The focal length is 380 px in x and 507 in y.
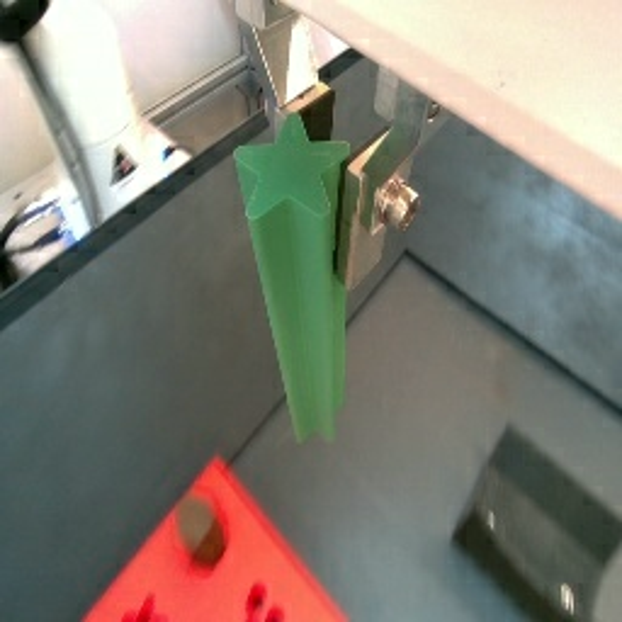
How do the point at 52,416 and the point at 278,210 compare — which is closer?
the point at 278,210

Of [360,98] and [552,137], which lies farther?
[360,98]

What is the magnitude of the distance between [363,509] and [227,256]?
0.248 meters

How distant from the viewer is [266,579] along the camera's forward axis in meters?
0.321

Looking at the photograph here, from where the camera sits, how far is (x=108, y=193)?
0.494 metres

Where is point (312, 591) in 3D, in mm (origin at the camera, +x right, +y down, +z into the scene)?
(7, 174, 316)

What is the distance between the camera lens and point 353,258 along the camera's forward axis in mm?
124

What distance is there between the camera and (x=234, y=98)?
946mm

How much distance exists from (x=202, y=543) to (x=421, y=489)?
0.232m

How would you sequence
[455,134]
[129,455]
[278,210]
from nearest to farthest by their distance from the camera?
1. [278,210]
2. [129,455]
3. [455,134]

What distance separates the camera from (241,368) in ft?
1.386

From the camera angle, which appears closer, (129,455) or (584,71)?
(584,71)

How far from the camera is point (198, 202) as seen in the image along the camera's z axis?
399 mm

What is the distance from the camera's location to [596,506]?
359mm

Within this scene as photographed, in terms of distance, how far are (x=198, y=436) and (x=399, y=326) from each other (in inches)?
10.85

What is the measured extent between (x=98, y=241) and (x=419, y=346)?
1.265 ft

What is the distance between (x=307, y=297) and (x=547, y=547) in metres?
0.377

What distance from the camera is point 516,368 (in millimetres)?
474

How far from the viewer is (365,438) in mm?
433

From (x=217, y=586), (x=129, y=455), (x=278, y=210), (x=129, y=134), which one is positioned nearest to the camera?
(x=278, y=210)

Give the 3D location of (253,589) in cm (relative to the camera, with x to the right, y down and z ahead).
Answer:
(-4.2, 17.5, 32.0)

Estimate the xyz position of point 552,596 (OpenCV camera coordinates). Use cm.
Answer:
(20.2, 17.2, 30.5)

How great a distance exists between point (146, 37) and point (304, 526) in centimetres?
82.4
